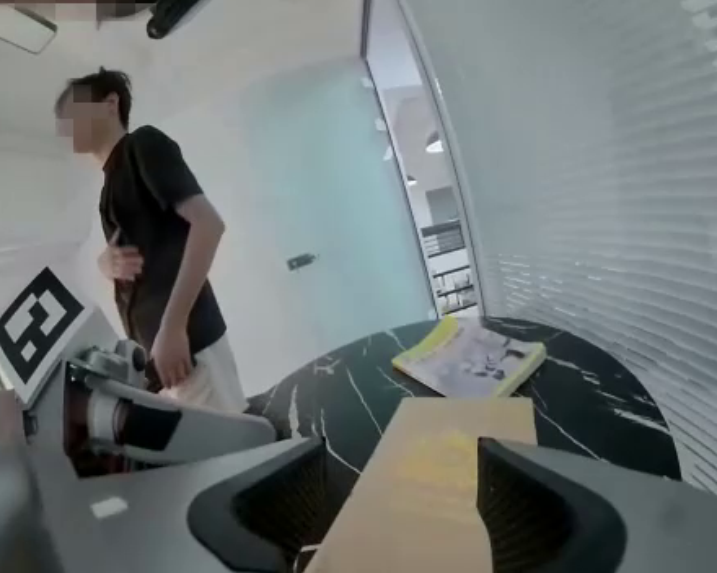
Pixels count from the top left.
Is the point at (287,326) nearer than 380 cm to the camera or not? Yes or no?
yes
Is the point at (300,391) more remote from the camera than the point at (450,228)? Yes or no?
no
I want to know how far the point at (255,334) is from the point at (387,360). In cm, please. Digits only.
147
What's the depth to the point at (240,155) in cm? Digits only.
157
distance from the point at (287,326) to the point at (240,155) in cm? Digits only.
122
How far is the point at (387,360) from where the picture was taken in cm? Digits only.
56
